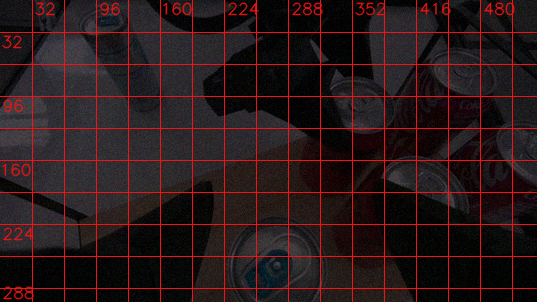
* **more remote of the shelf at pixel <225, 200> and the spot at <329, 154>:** The shelf at pixel <225, 200>.
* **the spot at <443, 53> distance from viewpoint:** 231 mm.
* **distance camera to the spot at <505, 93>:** 402 mm.
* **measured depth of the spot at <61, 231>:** 322 mm.
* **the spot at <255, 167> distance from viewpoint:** 310 mm.
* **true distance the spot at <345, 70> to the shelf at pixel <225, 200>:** 174 mm.
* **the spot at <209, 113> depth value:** 408 mm.
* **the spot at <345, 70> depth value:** 238 mm.
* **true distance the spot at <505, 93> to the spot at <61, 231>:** 628 mm.
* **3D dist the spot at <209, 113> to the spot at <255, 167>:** 143 mm.
